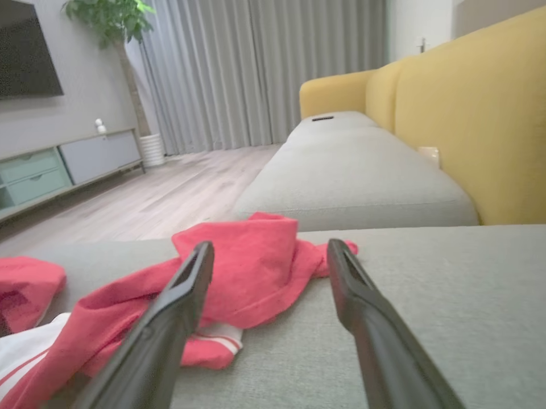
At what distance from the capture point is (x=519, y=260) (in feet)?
0.976

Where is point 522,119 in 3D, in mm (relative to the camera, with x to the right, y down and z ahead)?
(424, -146, 483)

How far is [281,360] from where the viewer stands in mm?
210

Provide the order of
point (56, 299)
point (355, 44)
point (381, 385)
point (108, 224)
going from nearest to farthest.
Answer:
point (381, 385) → point (56, 299) → point (108, 224) → point (355, 44)

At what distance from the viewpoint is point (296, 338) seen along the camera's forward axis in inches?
8.98

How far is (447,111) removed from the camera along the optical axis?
2.644ft

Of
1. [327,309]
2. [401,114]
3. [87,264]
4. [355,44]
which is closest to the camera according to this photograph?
[327,309]

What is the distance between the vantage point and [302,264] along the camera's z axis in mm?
286

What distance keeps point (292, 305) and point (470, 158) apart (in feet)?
2.039

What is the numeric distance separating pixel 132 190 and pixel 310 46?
8.342 feet

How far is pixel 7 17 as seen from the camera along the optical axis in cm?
203.3

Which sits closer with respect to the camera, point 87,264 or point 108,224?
point 87,264

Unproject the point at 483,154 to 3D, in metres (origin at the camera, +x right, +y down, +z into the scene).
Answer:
(0.443, -0.106, 0.600)

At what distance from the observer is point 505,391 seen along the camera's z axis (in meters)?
0.169

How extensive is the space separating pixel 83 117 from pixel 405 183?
3.162 metres

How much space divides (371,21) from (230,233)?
370.8 centimetres

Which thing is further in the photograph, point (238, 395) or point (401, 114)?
point (401, 114)

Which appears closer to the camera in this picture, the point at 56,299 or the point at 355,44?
the point at 56,299

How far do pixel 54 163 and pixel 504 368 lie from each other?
2.646 m

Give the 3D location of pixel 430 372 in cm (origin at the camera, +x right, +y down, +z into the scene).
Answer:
(3.5, 3.8, 6.0)

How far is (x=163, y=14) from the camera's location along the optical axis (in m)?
3.527

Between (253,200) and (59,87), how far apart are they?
2726 millimetres

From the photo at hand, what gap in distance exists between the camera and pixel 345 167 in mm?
785
